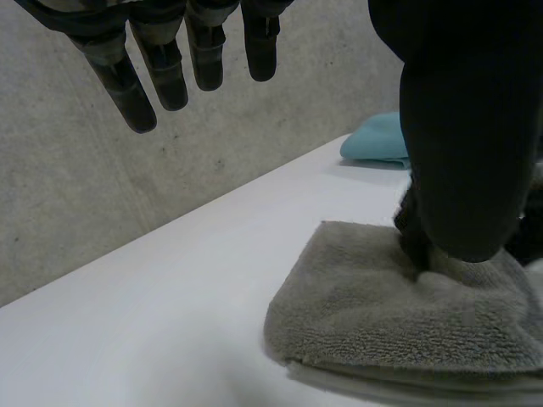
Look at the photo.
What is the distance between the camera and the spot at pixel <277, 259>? 46 cm.
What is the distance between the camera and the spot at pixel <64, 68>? 59 cm.
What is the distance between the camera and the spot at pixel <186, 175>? 75 cm.
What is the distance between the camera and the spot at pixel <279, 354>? 30 cm.
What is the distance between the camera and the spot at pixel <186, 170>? 75 cm.
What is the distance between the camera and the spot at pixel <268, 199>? 68 cm.
